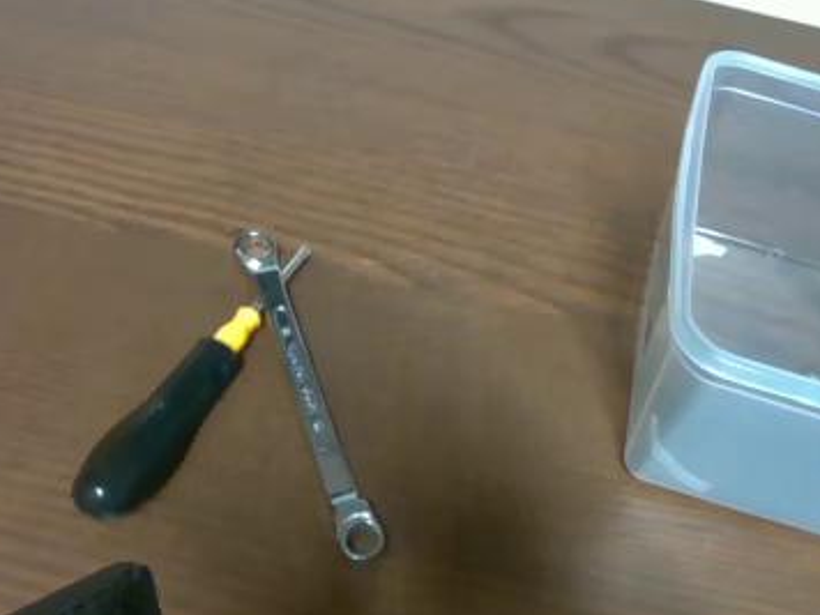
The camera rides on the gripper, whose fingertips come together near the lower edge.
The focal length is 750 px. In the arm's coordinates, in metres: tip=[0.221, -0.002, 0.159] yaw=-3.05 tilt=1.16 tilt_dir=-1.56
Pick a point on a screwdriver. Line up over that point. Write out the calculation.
Screwdriver: pixel (134, 459)
Going straight down, the gripper lands: below the image
Offset right in the image ≈ -0.108 m
Offset up in the image ≈ 0.096 m
Image right, in the arm's axes = (cos(yaw), sin(yaw)) = (cos(-3.05), sin(-3.05)) = (-0.996, -0.091)
Image up, in the arm's axes = (-sin(yaw), cos(yaw)) = (0.091, -0.996)
Move = offset right × image right + offset up × image up = -0.108 × (-0.996, -0.091) + 0.096 × (0.091, -0.996) = (0.116, -0.086) m
Target = tip + move = (0.221, -0.002) + (0.116, -0.086) = (0.337, -0.088) m
Length of the move = √(0.116² + (-0.086)²) = 0.144 m
Already lined up (within 0.02 m)? 0.144 ≥ 0.02, so no
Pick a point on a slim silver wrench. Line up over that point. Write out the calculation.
Slim silver wrench: pixel (256, 252)
Going straight down, the gripper lands: below the image
Offset right in the image ≈ -0.095 m
Offset up in the image ≈ 0.217 m
Image right, in the arm's axes = (cos(yaw), sin(yaw)) = (cos(-3.05), sin(-3.05)) = (-0.996, -0.091)
Image up, in the arm's axes = (-sin(yaw), cos(yaw)) = (0.091, -0.996)
Move = offset right × image right + offset up × image up = -0.095 × (-0.996, -0.091) + 0.217 × (0.091, -0.996) = (0.114, -0.207) m
Target = tip + move = (0.221, -0.002) + (0.114, -0.207) = (0.335, -0.209) m
Length of the move = √(0.114² + (-0.207)²) = 0.236 m
Already lined up (within 0.02 m)? 0.236 ≥ 0.02, so no
